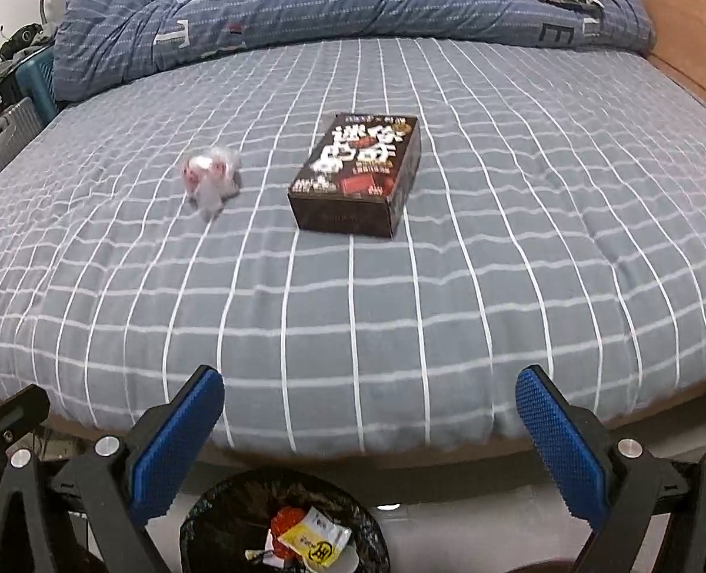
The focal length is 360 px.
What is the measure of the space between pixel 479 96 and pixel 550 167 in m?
0.22

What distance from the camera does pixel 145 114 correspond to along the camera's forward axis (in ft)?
2.03

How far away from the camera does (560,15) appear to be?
26.91 inches

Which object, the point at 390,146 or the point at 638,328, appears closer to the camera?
the point at 638,328

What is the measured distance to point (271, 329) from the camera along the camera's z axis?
0.26 metres

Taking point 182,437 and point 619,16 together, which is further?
point 619,16

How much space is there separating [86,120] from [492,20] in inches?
43.99

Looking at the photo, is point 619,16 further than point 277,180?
Yes

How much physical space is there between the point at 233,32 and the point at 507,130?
0.80m

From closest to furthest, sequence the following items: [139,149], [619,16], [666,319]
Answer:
[666,319], [139,149], [619,16]

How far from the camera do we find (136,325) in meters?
0.27

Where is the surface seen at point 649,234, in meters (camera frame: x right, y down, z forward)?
(0.306, -0.050, 0.280)

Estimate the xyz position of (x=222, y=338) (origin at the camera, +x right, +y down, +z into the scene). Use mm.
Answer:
(-97, 39, 256)

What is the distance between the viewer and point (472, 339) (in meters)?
0.25

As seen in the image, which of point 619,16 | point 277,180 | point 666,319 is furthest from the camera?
point 619,16

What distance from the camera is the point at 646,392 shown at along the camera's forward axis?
0.749ft

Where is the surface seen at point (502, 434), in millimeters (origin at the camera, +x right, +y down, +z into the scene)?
(112, 114, 243)

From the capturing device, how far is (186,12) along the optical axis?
2.380 ft

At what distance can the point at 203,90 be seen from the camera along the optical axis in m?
0.66

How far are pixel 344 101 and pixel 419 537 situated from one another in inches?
30.54

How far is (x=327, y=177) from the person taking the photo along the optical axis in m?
0.30

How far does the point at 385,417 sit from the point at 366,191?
173 millimetres

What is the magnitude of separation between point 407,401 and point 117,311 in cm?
26.1
